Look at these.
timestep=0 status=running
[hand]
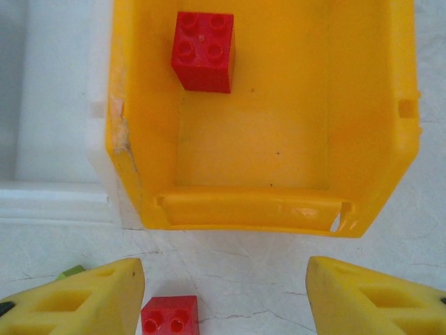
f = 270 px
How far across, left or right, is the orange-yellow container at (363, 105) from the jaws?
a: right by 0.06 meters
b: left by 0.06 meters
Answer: a
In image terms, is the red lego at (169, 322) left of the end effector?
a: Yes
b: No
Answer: a
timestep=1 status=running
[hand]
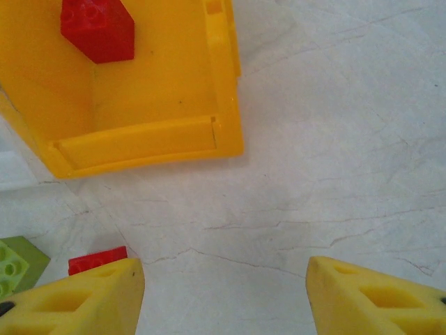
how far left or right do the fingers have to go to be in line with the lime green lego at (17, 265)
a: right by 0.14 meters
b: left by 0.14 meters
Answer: b
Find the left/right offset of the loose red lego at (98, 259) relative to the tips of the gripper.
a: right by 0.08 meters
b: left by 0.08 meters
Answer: b
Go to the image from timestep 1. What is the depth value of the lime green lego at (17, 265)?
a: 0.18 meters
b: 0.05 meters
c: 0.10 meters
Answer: a
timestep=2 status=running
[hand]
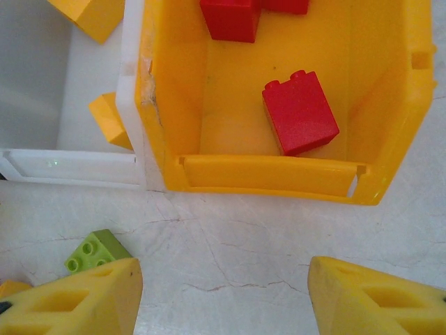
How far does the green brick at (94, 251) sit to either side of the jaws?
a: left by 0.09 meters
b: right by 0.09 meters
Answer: a
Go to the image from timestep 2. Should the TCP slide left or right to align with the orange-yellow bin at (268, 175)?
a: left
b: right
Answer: b
